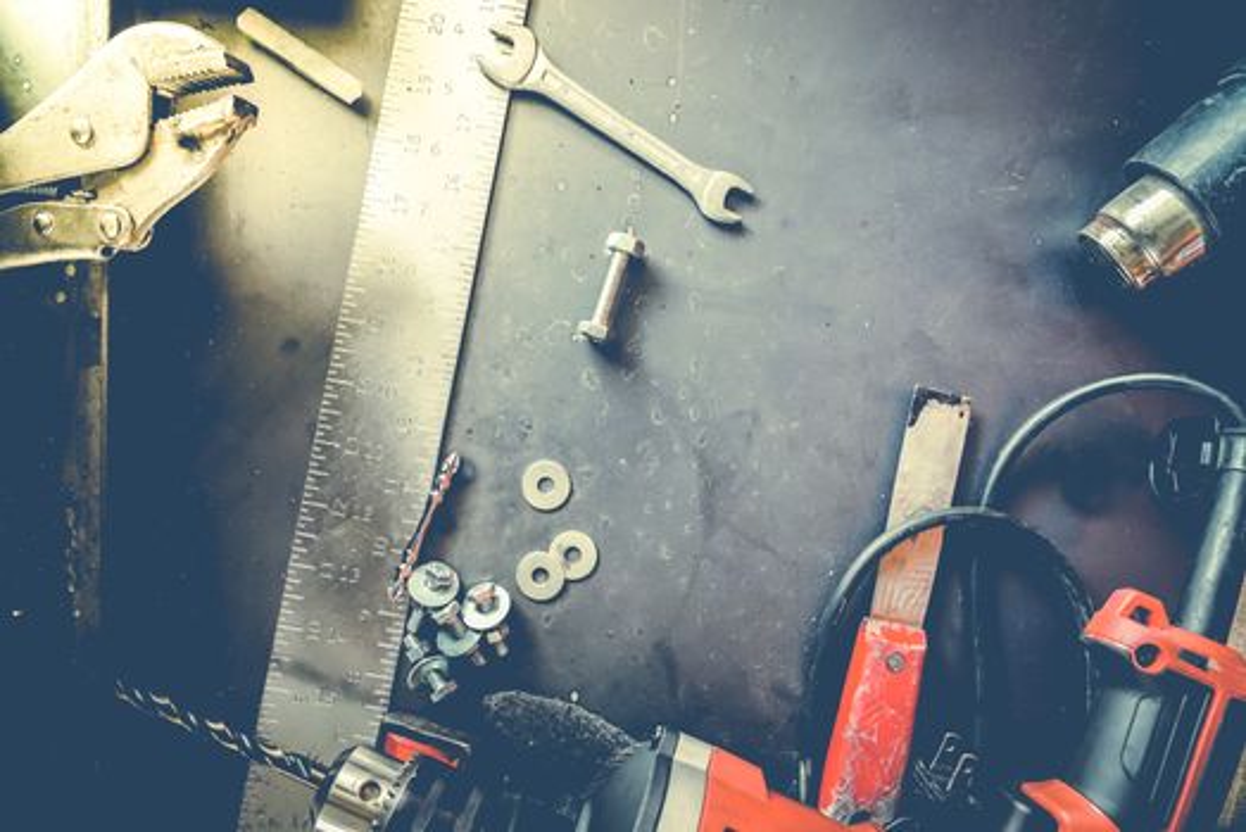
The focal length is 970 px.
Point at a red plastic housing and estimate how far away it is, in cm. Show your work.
Position in the image: (873, 723)
Edge pixels: (852, 816), (895, 621)
Apparent size = √((895 - 852)² + (816 - 621)²) = 200 px
True size ≈ 7.8 cm
Depth = focal length × true size / apparent size = 970 × 7.8 / 200 = 37.8 cm
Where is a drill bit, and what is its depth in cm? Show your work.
Position in the image: (224, 735)
Edge pixels: (115, 688), (324, 778)
Apparent size = √((324 - 115)² + (778 - 688)²) = 228 px
True size ≈ 9.1 cm
Depth = focal length × true size / apparent size = 970 × 9.1 / 228 = 38.7 cm
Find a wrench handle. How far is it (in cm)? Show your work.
Position in the image: (617, 127)
Edge pixels: (533, 70), (705, 186)
Apparent size = √((705 - 533)² + (186 - 70)²) = 207 px
True size ≈ 8.7 cm
Depth = focal length × true size / apparent size = 970 × 8.7 / 207 = 40.8 cm
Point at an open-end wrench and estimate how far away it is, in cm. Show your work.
Position in the image: (607, 120)
Edge pixels: (491, 29), (743, 219)
Apparent size = √((743 - 491)² + (219 - 29)²) = 316 px
True size ≈ 13.3 cm
Depth = focal length × true size / apparent size = 970 × 13.3 / 316 = 40.8 cm
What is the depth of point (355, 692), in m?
0.410
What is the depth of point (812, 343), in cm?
42.2
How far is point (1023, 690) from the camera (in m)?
0.421
